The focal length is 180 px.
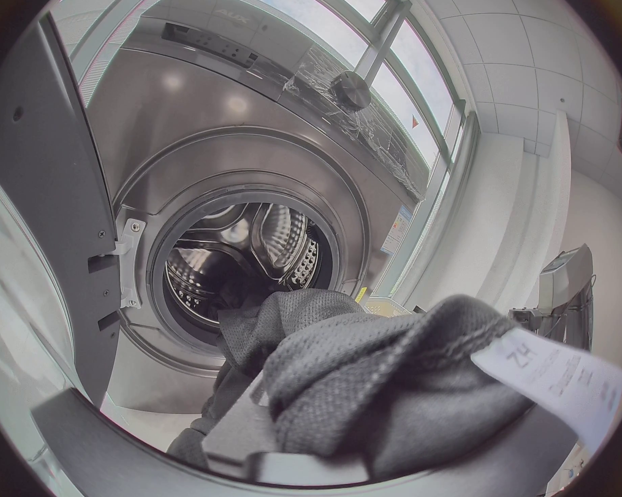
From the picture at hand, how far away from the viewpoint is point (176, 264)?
1.429 feet

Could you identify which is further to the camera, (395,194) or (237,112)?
(395,194)

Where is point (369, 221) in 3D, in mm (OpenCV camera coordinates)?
(110, -52, 320)

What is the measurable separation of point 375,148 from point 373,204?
0.098 metres

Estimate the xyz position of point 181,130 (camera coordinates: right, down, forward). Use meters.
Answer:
(-0.137, -0.125, 0.137)

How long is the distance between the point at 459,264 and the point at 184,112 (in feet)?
8.450

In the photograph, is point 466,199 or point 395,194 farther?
point 466,199

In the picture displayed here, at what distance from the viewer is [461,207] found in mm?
1851

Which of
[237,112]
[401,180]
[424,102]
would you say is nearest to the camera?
[237,112]

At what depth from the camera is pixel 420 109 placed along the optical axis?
48.50 inches

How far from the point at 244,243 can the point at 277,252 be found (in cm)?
12.8

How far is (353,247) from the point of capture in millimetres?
338

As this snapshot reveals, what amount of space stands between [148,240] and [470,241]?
105.54 inches

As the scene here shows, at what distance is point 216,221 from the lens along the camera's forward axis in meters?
0.449

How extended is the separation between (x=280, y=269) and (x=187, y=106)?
1.862 ft

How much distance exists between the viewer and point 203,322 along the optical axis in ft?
0.995

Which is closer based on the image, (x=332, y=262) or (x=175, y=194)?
(x=175, y=194)

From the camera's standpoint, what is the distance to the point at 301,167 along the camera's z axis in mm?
227

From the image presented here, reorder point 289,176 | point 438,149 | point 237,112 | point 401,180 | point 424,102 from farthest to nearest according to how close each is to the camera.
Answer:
point 438,149 > point 424,102 > point 401,180 > point 289,176 > point 237,112

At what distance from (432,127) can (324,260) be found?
2090mm

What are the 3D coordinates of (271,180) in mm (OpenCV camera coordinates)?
(-51, -87, 215)

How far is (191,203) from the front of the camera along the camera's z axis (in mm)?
175

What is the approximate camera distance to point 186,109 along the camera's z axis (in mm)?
129
